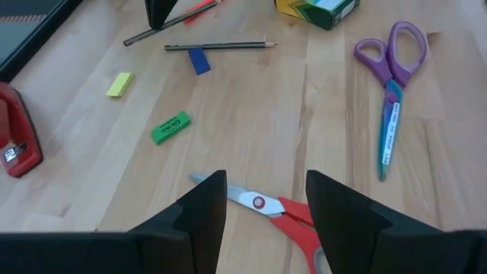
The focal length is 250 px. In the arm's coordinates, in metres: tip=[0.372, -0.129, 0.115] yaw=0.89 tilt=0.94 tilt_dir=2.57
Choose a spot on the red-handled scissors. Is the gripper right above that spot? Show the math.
Red-handled scissors: pixel (288, 212)
Where the gripper would land: (278, 239)
Gap right in the picture ≈ 0.010 m
Gap up in the picture ≈ 0.020 m
Picture right, in the arm's axes = (cos(yaw), sin(yaw)) = (cos(0.89), sin(0.89)) = (0.629, 0.777)
Picture up, in the arm's axes = (-sin(yaw), cos(yaw)) = (-0.777, 0.629)
Move = gap right × picture right + gap up × picture up = 0.010 × (0.629, 0.777) + 0.020 × (-0.777, 0.629) = (-0.009, 0.020) m
Goal = tip + move = (0.372, -0.129) + (-0.009, 0.020) = (0.363, -0.109) m
Length of the move = √((-0.009)² + 0.020²) = 0.022 m
Lined up (within 0.02 m)? 0.022 ≥ 0.02, so no
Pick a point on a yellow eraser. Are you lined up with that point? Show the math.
Yellow eraser: pixel (120, 84)
Where the gripper would land: (278, 239)
Gap right in the picture ≈ -0.208 m
Gap up in the picture ≈ 0.212 m
Picture right, in the arm's axes = (cos(yaw), sin(yaw)) = (cos(0.89), sin(0.89)) = (0.629, 0.777)
Picture up, in the arm's axes = (-sin(yaw), cos(yaw)) = (-0.777, 0.629)
Move = gap right × picture right + gap up × picture up = -0.208 × (0.629, 0.777) + 0.212 × (-0.777, 0.629) = (-0.296, -0.028) m
Goal = tip + move = (0.372, -0.129) + (-0.296, -0.028) = (0.076, -0.157) m
Length of the move = √((-0.296)² + (-0.028)²) = 0.297 m
Lined up (within 0.02 m)? 0.297 ≥ 0.02, so no
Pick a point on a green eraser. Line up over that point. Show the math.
Green eraser: pixel (163, 132)
Where the gripper would land: (278, 239)
Gap right in the picture ≈ -0.125 m
Gap up in the picture ≈ 0.120 m
Picture right, in the arm's axes = (cos(yaw), sin(yaw)) = (cos(0.89), sin(0.89)) = (0.629, 0.777)
Picture up, in the arm's axes = (-sin(yaw), cos(yaw)) = (-0.777, 0.629)
Move = gap right × picture right + gap up × picture up = -0.125 × (0.629, 0.777) + 0.120 × (-0.777, 0.629) = (-0.172, -0.022) m
Goal = tip + move = (0.372, -0.129) + (-0.172, -0.022) = (0.200, -0.151) m
Length of the move = √((-0.172)² + (-0.022)²) = 0.173 m
Lined up before moving (within 0.02 m)? 0.173 ≥ 0.02, so no
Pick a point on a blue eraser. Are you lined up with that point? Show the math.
Blue eraser: pixel (196, 54)
Where the gripper would land: (278, 239)
Gap right in the picture ≈ -0.098 m
Gap up in the picture ≈ 0.250 m
Picture right, in the arm's axes = (cos(yaw), sin(yaw)) = (cos(0.89), sin(0.89)) = (0.629, 0.777)
Picture up, in the arm's axes = (-sin(yaw), cos(yaw)) = (-0.777, 0.629)
Move = gap right × picture right + gap up × picture up = -0.098 × (0.629, 0.777) + 0.250 × (-0.777, 0.629) = (-0.256, 0.081) m
Goal = tip + move = (0.372, -0.129) + (-0.256, 0.081) = (0.116, -0.048) m
Length of the move = √((-0.256)² + 0.081²) = 0.269 m
Lined up (within 0.02 m)? 0.269 ≥ 0.02, so no
